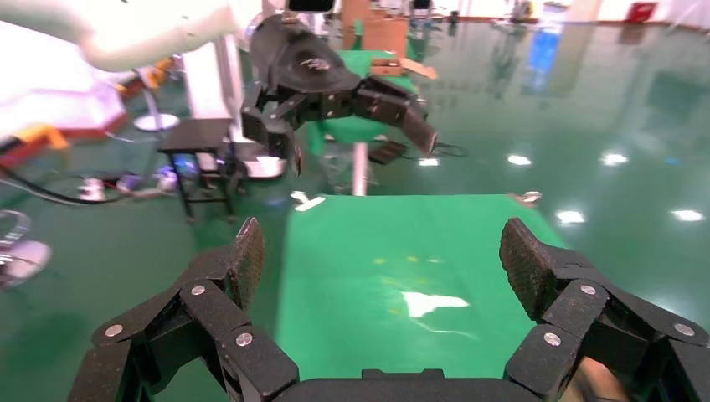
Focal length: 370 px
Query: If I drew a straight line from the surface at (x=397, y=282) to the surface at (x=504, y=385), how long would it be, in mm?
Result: 640 millimeters.
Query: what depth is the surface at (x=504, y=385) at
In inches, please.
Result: 2.7 inches.
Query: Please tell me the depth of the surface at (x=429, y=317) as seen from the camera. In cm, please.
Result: 63.0 centimeters.
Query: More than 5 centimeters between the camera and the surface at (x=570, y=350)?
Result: Yes.
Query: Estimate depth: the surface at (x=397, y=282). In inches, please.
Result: 27.4 inches.
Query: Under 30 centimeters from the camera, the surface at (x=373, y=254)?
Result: No.
